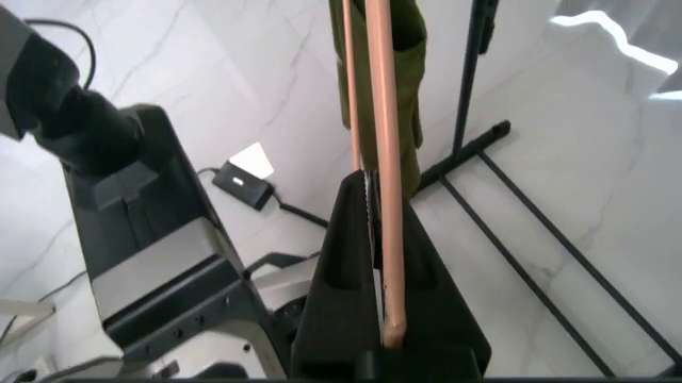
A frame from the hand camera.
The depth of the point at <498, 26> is 126.1cm.
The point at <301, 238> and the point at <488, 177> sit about 61.2cm from each other.
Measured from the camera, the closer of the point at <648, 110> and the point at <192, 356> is the point at <192, 356>.
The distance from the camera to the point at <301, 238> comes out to 110.7cm.
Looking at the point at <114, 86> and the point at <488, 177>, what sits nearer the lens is the point at <488, 177>.
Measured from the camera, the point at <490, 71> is 119.2cm away.
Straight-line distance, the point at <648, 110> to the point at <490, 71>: 46.9cm.
